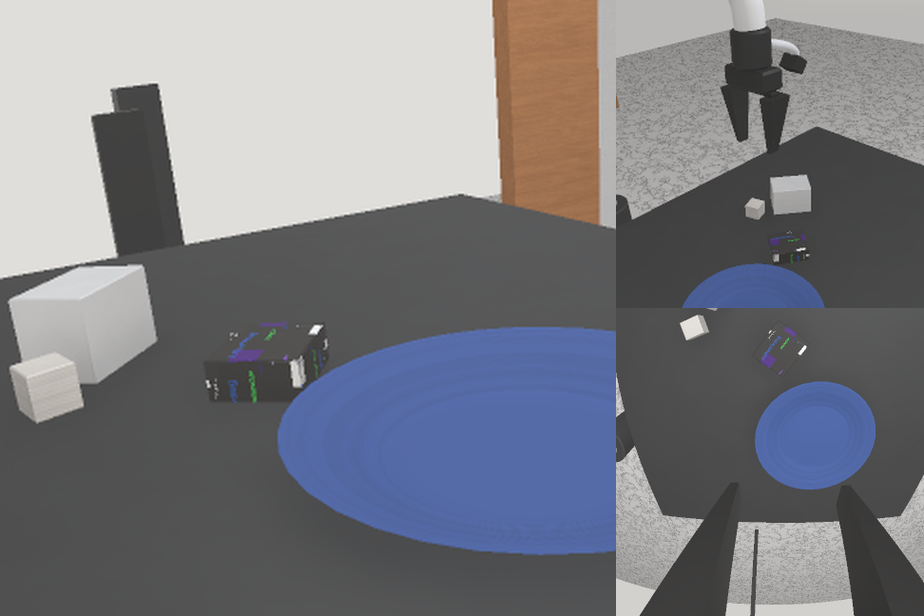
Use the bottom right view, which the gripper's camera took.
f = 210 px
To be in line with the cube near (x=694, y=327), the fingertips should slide 0.131m to the left.
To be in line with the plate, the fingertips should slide 0.063m to the right.
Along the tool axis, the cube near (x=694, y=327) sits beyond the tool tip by 0.217m.
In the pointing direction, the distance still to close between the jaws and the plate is 0.255m.
